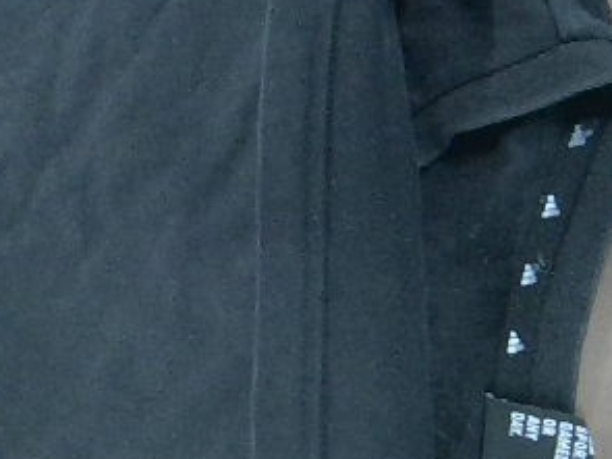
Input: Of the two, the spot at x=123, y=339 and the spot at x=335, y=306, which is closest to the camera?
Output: the spot at x=335, y=306
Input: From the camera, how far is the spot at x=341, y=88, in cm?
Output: around 29.3 cm
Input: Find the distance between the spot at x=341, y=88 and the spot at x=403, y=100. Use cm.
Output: around 2.1 cm
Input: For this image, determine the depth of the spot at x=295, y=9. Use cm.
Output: around 29.8 cm
